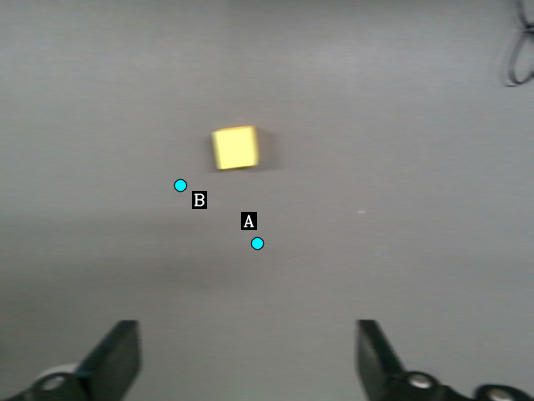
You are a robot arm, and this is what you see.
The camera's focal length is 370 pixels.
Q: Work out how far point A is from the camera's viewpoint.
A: 57.4 cm
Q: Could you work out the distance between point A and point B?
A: 14.5 cm
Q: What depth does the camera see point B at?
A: 55.3 cm
